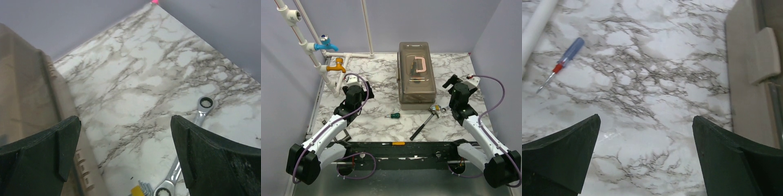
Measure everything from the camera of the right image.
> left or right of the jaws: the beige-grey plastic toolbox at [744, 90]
Right for the beige-grey plastic toolbox at [744, 90].
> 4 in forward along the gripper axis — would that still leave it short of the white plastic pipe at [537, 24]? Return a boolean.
True
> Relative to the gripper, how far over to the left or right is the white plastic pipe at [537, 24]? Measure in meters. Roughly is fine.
0.21 m to the left or so.
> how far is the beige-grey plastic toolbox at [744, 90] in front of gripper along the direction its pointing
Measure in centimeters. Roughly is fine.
14 cm in the pointing direction.
